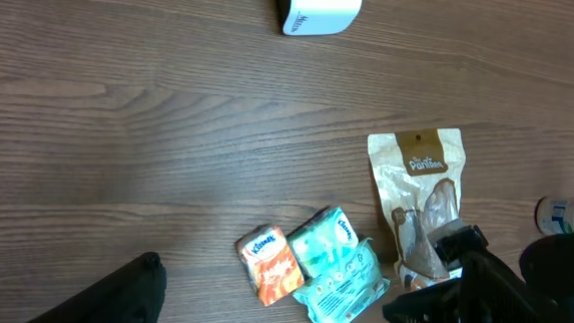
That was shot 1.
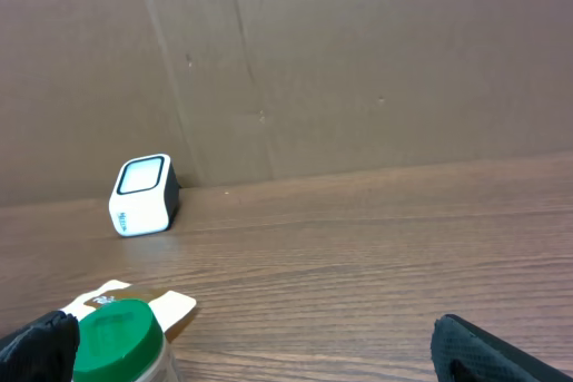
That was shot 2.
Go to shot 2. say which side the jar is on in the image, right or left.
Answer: left
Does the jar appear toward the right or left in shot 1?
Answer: right
